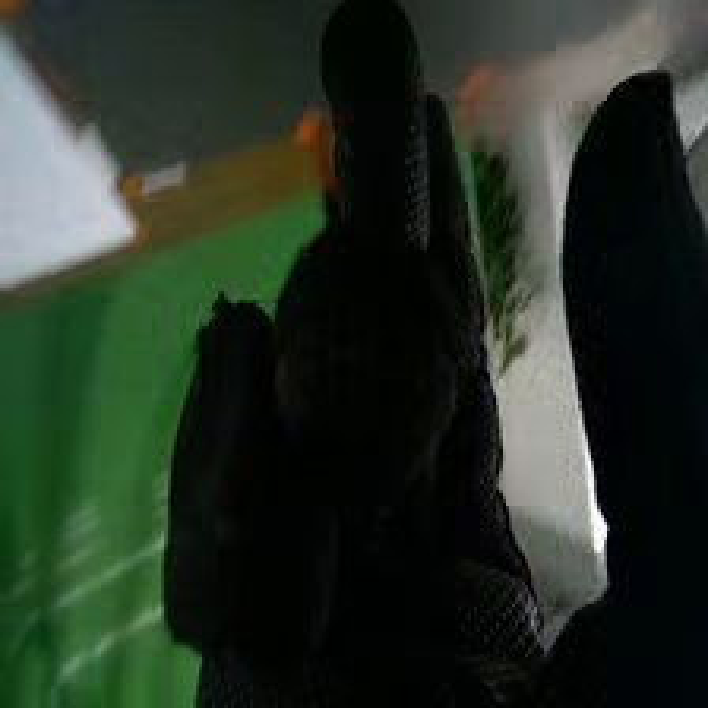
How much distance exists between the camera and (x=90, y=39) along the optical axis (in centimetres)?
13.2

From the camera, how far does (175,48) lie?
0.151 meters

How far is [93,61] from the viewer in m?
0.139

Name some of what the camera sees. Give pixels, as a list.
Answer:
- green sprig (500, 238)

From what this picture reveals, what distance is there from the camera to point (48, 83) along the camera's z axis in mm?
139

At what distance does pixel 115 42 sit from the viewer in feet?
0.448

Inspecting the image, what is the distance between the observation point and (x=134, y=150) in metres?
0.194

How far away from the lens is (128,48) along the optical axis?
14.1cm

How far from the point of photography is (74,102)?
15.1 cm
